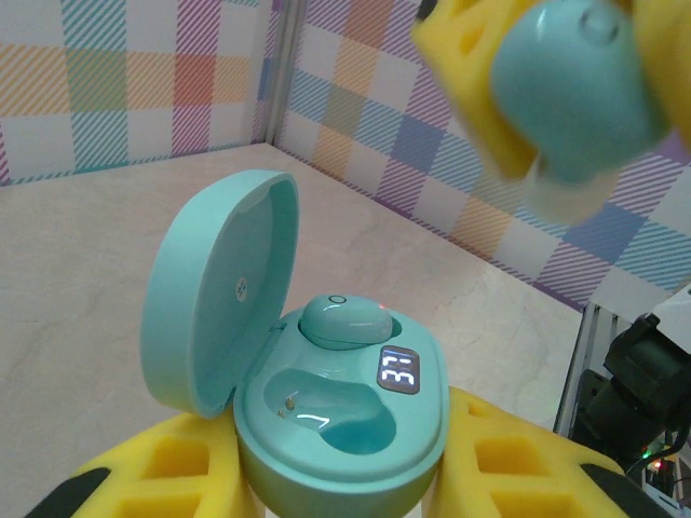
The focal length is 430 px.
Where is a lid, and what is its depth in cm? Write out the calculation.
Pixel: (221, 272)
Endpoints: (181, 409), (252, 171)
Apparent span = √((252 - 181)² + (409 - 171)²) = 248 px
Actual span ≈ 4.4 cm
Depth = focal length · actual span / apparent span = 430 · 4.4 / 248 = 7.6 cm
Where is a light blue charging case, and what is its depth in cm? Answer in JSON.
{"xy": [341, 431], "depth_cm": 7.0}
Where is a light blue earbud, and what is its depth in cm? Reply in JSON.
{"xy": [569, 86], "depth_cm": 4.6}
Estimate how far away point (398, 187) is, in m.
0.86
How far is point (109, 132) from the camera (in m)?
0.67
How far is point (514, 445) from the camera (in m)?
0.07
